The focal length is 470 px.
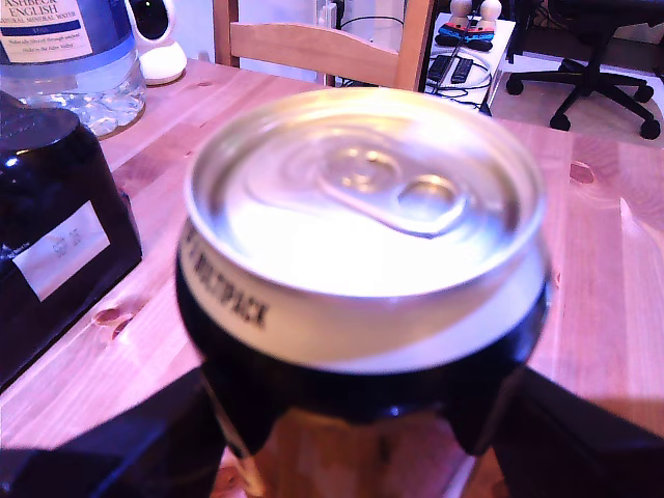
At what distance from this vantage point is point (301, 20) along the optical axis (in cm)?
121.7

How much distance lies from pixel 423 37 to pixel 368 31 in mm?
884

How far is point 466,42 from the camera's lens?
1.805 m

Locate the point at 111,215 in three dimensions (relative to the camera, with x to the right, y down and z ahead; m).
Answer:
(-0.164, -0.028, 0.339)

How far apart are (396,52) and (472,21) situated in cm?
151.2

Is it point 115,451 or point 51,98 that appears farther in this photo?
point 51,98

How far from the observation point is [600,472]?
7.5 centimetres

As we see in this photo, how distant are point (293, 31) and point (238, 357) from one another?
73.8 centimetres

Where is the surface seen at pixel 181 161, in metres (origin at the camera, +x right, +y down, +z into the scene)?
(-0.163, -0.096, 0.486)

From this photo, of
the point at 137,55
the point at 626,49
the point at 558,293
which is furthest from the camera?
the point at 626,49

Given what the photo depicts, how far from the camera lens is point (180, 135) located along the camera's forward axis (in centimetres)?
52.3

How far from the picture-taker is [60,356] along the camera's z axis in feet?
1.031

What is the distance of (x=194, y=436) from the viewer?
0.101 m

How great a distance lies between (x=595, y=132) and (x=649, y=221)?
184.8cm

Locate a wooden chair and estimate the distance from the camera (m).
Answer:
(323,47), 0.703 m

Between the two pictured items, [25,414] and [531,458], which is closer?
[531,458]

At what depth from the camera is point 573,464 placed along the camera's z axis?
0.082 metres

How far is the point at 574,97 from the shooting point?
2114 millimetres
